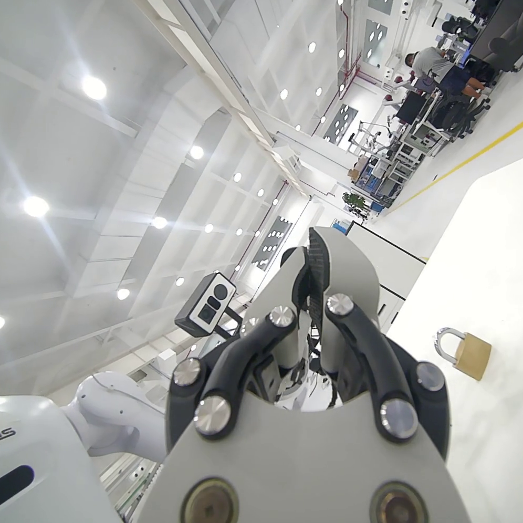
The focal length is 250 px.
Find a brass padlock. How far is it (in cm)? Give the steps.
Position in the image: (473, 353)
Edges: (453, 365), (470, 334)
Size in the image = √((470 - 453)² + (365 - 334)²) = 35 px
Real size ≈ 4.2 cm
Depth = focal length · real size / size in the image = 250 · 4.2 / 35 = 30.0 cm
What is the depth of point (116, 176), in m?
3.257
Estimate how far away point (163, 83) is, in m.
3.166
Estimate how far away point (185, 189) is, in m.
4.321
